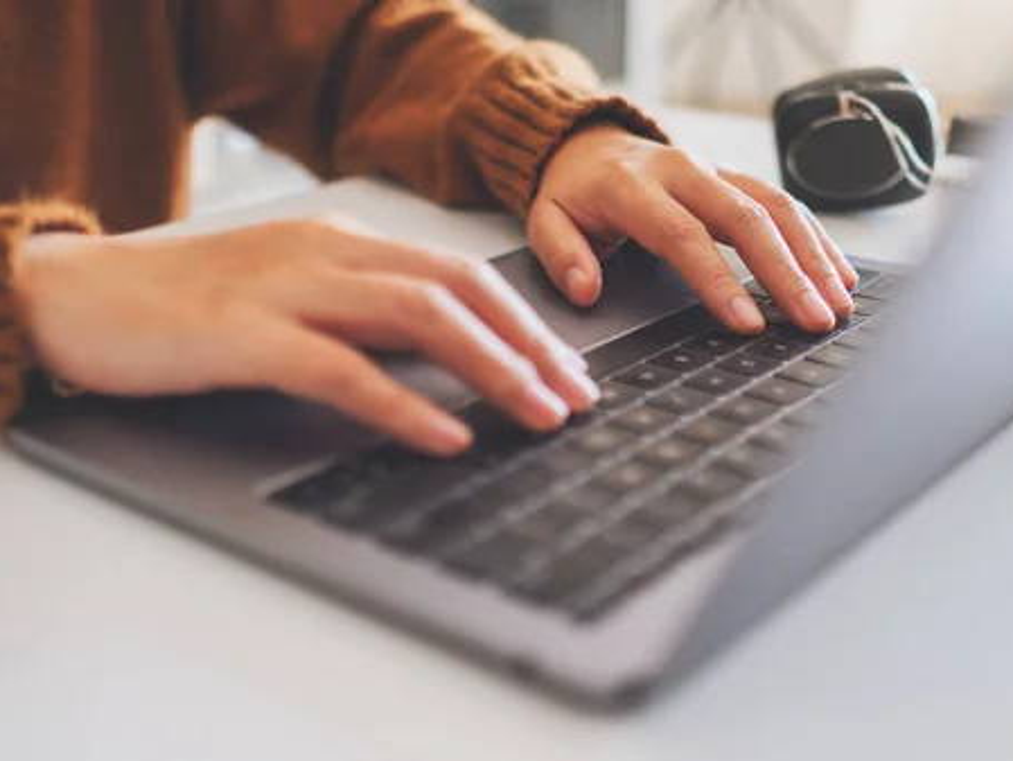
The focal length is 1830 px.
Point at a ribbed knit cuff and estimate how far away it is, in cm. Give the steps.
Position in the image: (535, 120)
Edges: (468, 143), (621, 98)
Size in pixels = sqrt((621 - 468)^2 + (143 - 98)^2) = 159 px
Actual size ≈ 8.3 cm
Distance from the camera = focal length * actual size / size in pixels = 1830 * 8.3 / 159 = 95.5 cm
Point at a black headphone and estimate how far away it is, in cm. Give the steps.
Position in the image: (858, 138)
Edges: (779, 147), (937, 129)
Size in pixels = sqrt((937 - 779)^2 + (147 - 129)^2) = 159 px
Actual size ≈ 8.5 cm
Distance from the camera = focal length * actual size / size in pixels = 1830 * 8.5 / 159 = 97.8 cm
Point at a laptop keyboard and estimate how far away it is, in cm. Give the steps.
Position in the image: (605, 464)
Edges: (289, 509), (881, 324)
Size in pixels = sqrt((881 - 289)^2 + (509 - 324)^2) = 620 px
Actual size ≈ 20.6 cm
Distance from the camera = focal length * actual size / size in pixels = 1830 * 20.6 / 620 = 60.8 cm
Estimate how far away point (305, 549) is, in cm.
57.8
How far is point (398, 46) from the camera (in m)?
1.068
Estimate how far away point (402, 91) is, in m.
1.051
